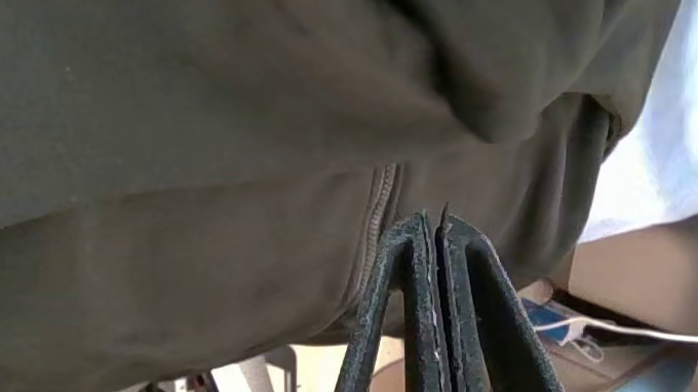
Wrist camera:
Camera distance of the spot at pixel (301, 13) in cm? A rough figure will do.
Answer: 26 cm
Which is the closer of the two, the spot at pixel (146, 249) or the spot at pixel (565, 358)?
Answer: The spot at pixel (146, 249)
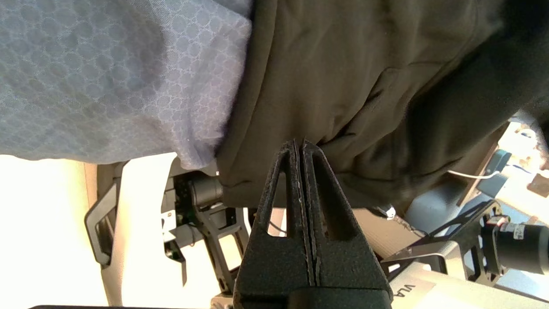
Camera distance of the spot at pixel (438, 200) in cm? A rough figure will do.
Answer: 140 cm
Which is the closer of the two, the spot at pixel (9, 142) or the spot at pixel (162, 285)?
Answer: The spot at pixel (9, 142)
